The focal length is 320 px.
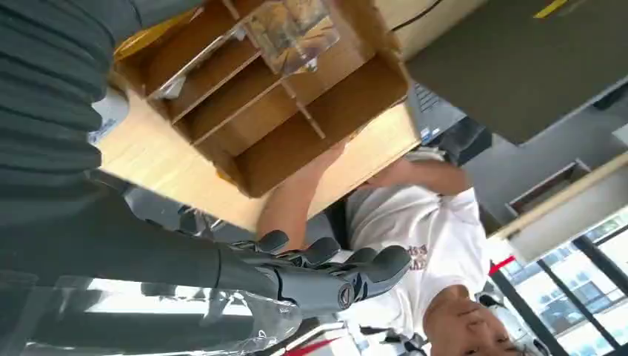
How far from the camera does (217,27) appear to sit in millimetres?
247

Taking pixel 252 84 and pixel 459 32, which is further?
pixel 459 32

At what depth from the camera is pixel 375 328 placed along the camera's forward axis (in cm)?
80.4

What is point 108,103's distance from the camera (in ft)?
0.981

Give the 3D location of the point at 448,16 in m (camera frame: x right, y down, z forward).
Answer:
(0.171, -0.209, 0.406)

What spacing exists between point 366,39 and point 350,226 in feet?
2.273

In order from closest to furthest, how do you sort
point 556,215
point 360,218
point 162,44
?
point 162,44
point 360,218
point 556,215

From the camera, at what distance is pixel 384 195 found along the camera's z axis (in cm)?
89.7

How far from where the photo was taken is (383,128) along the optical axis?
1.963 ft

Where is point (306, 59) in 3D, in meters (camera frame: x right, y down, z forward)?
(-0.007, -0.117, 0.311)

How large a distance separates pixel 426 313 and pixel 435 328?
0.168 feet

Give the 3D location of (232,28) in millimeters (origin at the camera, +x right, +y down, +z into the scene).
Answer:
(-62, -115, 241)

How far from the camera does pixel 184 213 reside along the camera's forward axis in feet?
5.683

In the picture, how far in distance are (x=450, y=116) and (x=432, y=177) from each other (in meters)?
0.296

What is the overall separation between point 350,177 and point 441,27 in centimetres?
34.8

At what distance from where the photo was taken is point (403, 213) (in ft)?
2.878

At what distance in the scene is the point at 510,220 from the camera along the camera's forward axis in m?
2.348

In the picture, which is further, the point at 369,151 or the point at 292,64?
the point at 369,151

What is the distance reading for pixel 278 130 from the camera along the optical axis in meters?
0.346

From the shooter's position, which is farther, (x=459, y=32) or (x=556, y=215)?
(x=556, y=215)

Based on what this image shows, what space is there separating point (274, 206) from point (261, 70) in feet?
1.138

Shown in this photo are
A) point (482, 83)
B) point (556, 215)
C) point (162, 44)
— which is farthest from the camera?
point (556, 215)
